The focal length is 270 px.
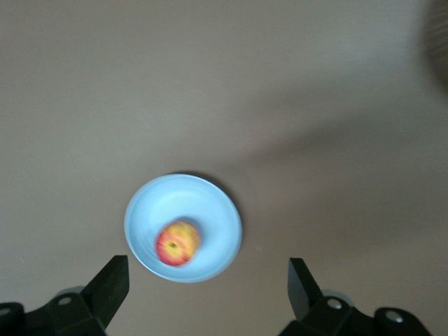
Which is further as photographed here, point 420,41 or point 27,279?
point 27,279

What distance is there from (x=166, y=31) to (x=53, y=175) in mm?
319

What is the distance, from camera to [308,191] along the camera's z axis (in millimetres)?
474

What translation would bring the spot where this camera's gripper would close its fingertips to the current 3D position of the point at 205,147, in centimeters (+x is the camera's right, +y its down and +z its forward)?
(-2.5, -10.3, 30.0)

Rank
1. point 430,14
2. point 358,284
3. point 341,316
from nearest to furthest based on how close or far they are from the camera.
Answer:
point 341,316 < point 430,14 < point 358,284

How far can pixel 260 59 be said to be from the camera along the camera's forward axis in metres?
0.432

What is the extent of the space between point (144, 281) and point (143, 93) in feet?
1.144

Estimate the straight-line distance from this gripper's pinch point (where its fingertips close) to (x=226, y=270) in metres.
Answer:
0.367

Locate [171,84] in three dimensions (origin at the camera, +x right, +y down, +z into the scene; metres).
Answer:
(-0.090, -0.142, 0.444)

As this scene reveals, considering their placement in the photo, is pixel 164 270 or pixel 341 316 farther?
pixel 164 270

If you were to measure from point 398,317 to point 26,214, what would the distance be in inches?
23.36

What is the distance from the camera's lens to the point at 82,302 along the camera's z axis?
103mm

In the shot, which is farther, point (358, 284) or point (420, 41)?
point (358, 284)

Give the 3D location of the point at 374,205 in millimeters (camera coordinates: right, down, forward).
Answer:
(261, 61, 476)

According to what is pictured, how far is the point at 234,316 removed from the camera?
530 millimetres

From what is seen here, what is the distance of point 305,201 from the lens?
47.8cm

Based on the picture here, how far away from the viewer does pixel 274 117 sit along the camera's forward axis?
45.0 centimetres

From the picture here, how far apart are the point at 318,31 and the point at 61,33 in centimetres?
41.0

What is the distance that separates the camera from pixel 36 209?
1.630 feet

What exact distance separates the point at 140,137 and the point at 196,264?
0.248m

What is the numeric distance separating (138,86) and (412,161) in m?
0.478

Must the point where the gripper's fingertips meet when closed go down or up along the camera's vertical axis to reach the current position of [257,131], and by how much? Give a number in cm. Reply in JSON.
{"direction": "up", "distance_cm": 12.9}

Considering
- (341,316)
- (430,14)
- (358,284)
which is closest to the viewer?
(341,316)

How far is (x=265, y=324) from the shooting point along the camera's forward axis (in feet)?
1.743

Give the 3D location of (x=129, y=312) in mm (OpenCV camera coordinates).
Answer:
(-192, 282, 536)

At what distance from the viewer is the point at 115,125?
461mm

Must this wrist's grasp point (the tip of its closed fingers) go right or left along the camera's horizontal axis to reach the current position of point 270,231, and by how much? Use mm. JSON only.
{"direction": "right", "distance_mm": 89}
